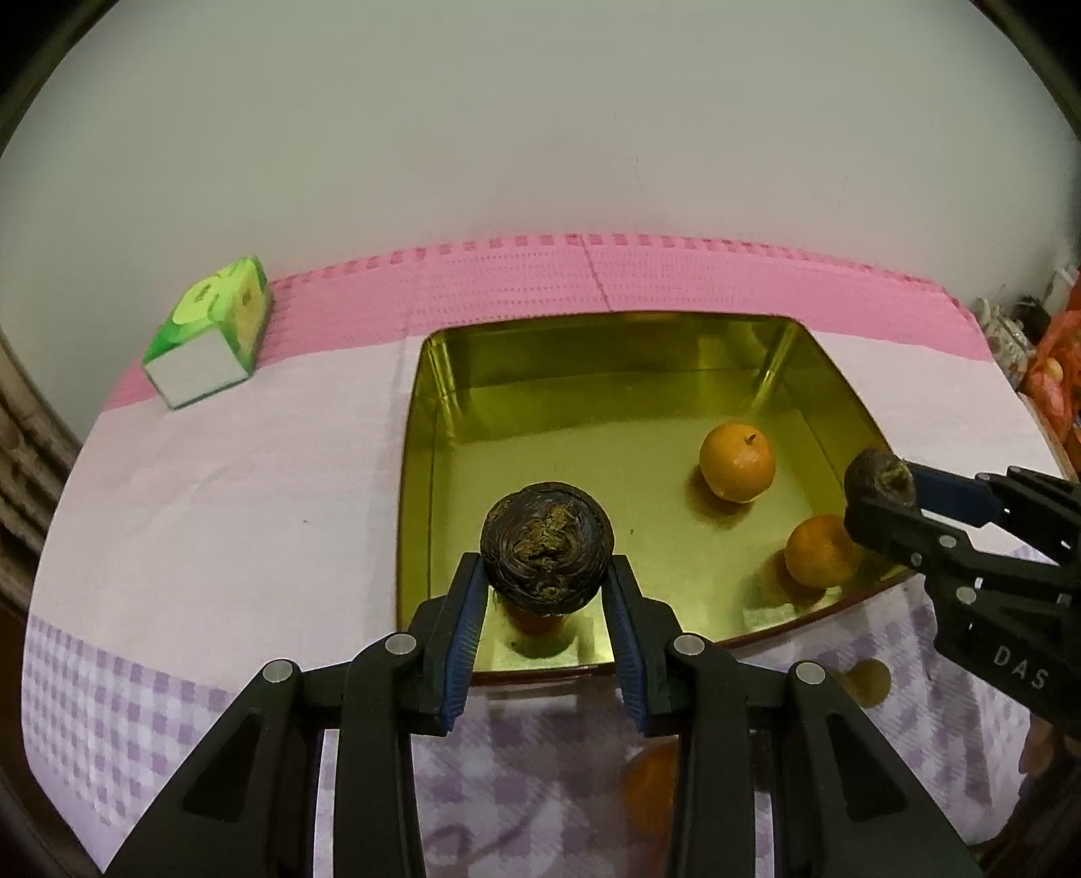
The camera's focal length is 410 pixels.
> Planning a pinch grasp: is the dark round fruit narrower than the 2 centimeters finger gap?
no
> Which is closer to where the photo was taken from, the green tissue box or the dark round fruit? Tell me briefly.
The dark round fruit is in front.
> The orange is how far from the camera? A rough figure will do. Tell me briefly.
Roughly 10 centimeters.
